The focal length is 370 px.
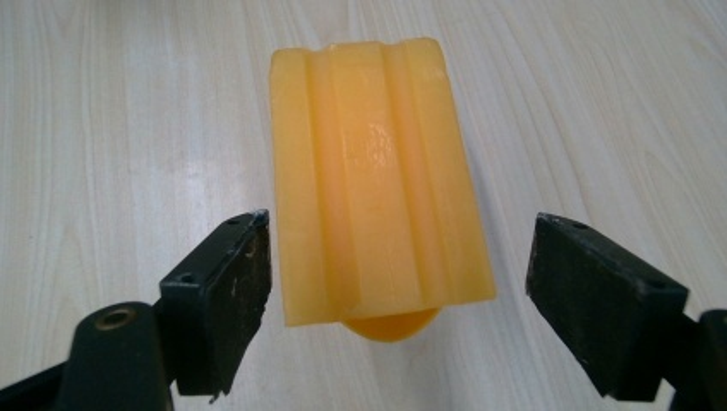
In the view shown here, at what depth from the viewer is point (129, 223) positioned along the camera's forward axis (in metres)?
0.22

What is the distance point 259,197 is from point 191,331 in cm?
16.2

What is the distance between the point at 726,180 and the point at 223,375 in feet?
1.00

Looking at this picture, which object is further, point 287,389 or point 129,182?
point 129,182

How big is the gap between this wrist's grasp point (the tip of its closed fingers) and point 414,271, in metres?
0.02

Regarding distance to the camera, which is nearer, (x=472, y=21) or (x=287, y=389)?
(x=287, y=389)

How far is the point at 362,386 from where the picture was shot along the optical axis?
0.635 ft

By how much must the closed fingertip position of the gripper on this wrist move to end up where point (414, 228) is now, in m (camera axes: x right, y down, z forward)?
(0.009, 0.002, 0.018)

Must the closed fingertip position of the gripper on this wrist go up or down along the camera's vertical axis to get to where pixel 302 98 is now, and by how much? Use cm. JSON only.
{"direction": "up", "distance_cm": 4.7}

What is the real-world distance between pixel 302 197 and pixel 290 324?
0.04 metres

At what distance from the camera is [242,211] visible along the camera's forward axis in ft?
0.72

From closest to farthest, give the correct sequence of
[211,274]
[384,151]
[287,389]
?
[211,274]
[384,151]
[287,389]

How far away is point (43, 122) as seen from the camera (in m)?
0.23

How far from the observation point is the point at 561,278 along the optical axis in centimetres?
8.5

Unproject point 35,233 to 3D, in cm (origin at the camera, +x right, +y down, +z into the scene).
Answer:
(-18.9, 1.7, 21.3)

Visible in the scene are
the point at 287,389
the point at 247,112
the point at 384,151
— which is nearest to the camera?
the point at 384,151

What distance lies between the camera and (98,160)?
8.95 inches

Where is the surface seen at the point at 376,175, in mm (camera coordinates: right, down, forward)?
(5, -11, 135)

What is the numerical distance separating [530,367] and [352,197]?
146 mm

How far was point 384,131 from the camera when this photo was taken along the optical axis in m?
0.14

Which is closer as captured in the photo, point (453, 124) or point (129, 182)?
point (453, 124)

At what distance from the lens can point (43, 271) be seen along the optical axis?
207mm

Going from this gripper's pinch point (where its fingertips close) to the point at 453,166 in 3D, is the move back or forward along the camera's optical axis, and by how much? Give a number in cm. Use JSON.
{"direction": "forward", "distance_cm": 2.5}

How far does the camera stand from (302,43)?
25.5cm

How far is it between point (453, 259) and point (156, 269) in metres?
0.17

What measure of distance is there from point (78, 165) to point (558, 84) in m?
0.31

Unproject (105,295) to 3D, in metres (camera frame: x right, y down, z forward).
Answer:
(-0.142, 0.050, 0.204)
